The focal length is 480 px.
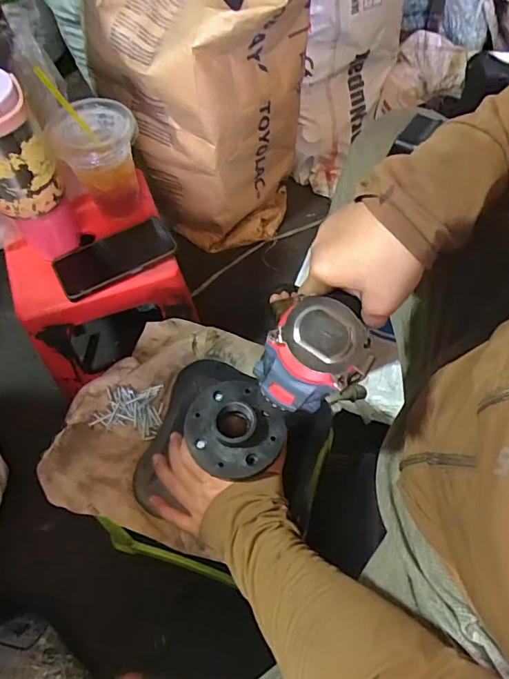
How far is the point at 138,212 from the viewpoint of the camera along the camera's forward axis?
711 mm

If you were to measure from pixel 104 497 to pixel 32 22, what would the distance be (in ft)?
3.678

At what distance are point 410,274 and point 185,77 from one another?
1.781 ft

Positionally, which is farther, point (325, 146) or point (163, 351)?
point (325, 146)

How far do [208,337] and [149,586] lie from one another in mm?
410

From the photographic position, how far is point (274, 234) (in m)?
1.010

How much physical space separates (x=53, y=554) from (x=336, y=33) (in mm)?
983

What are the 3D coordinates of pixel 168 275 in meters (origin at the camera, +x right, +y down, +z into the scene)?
(-0.122, -0.090, 0.676)

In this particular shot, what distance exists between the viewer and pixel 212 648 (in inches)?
26.16

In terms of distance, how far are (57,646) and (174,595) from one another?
0.560ft

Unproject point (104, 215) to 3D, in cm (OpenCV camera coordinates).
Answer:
(-22.2, -18.3, 70.6)

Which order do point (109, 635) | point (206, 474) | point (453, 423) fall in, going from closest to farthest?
1. point (453, 423)
2. point (206, 474)
3. point (109, 635)

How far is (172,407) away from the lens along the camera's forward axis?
0.549 metres

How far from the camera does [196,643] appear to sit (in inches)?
26.31

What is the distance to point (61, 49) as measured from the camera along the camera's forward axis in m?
1.138

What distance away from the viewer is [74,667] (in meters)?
0.603

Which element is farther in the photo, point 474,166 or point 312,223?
point 312,223

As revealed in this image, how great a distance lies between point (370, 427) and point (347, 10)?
0.717 meters

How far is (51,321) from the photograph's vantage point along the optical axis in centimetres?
65.4

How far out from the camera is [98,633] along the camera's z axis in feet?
2.141

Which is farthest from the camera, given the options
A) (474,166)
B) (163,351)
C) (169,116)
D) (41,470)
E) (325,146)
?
(325,146)

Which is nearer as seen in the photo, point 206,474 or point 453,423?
point 453,423

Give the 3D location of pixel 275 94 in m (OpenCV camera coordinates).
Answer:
(0.036, -0.415, 0.807)
